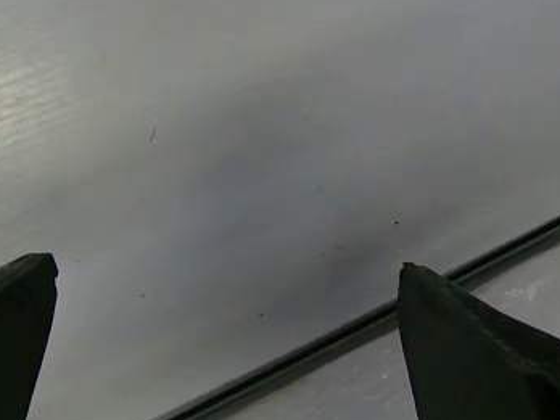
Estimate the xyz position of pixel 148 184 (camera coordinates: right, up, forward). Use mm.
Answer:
(-53, 10, 252)

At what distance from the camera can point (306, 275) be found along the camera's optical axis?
0.275 m

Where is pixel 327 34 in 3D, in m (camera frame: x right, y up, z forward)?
(0.019, 0.073, 0.263)

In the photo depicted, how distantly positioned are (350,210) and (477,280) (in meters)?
0.071

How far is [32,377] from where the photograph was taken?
0.441 feet

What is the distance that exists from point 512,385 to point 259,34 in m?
0.199

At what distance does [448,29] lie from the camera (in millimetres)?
277

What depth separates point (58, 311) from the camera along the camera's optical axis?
9.82 inches

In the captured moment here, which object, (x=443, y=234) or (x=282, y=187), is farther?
(x=443, y=234)

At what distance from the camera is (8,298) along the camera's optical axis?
120 mm

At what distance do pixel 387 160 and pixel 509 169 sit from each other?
61 millimetres

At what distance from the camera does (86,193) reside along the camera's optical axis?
246 mm

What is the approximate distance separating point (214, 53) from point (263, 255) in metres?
0.085

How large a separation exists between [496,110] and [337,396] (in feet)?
0.480

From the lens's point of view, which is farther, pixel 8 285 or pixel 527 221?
pixel 527 221

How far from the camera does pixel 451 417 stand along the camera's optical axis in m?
0.110

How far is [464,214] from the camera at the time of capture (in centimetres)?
29.0

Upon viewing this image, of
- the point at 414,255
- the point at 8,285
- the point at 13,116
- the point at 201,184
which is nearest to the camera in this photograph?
the point at 8,285

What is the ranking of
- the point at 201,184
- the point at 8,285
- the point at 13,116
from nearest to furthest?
the point at 8,285
the point at 13,116
the point at 201,184

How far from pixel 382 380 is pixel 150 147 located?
0.145 metres

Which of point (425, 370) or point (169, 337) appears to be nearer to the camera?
point (425, 370)

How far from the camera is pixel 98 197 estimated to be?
24.8 cm

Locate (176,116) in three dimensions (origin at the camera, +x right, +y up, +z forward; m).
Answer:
(-0.042, 0.037, 0.251)
